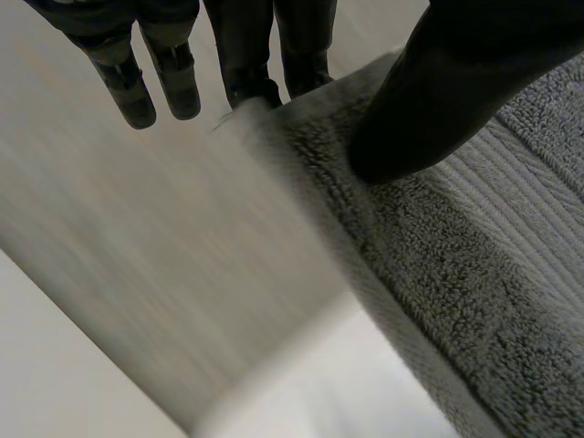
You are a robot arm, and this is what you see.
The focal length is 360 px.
Give me the range from the camera to the surface at x=77, y=120. Answer: 54.5 cm.
Is the surface at x=76, y=212 set back farther from the camera than the surface at x=36, y=377? Yes or no? Answer: yes
From the camera, how far is the surface at x=88, y=331? Answer: The surface at x=88, y=331 sits about 57.0 cm away.
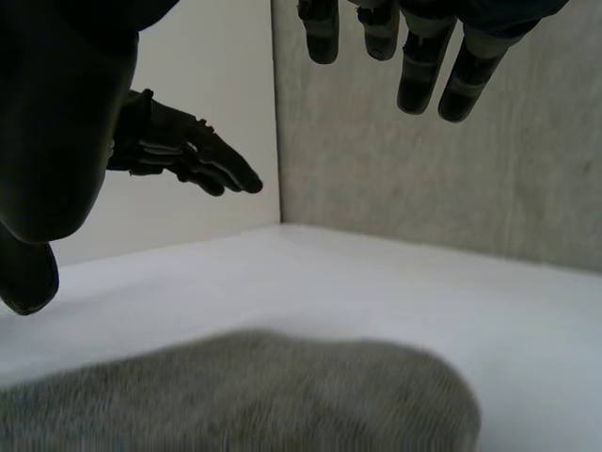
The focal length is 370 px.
Give me the range from the camera to the surface at x=458, y=153. Answer: 63.9 cm.
Is the surface at x=353, y=255 set back farther from the camera than the surface at x=223, y=40? Yes or no? Answer: no
From the camera, how far is the surface at x=270, y=42? Answer: The surface at x=270, y=42 sits about 93.5 cm away.
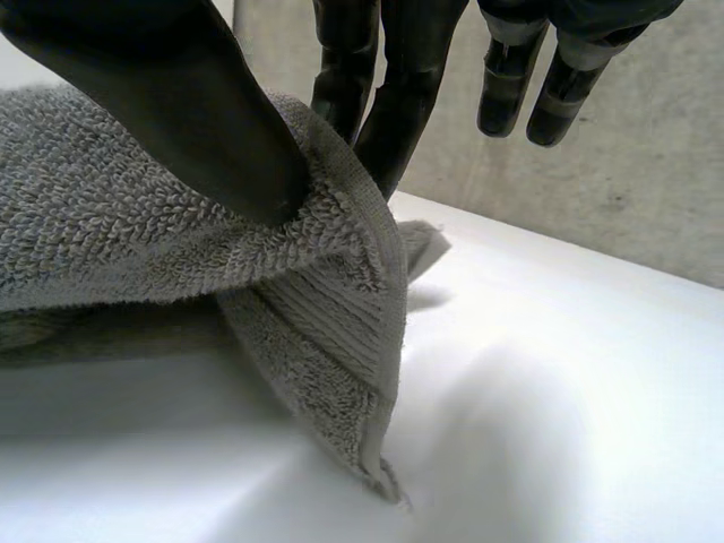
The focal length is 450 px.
Give me the range from the camera to the surface at x=604, y=101. Answer: 58.4 cm.
Is the surface at x=464, y=106 set back farther from the camera than the surface at x=300, y=32? Yes or no? Answer: no
From the camera, how far is the surface at x=420, y=144? Answer: The surface at x=420, y=144 sits about 74.7 cm away.
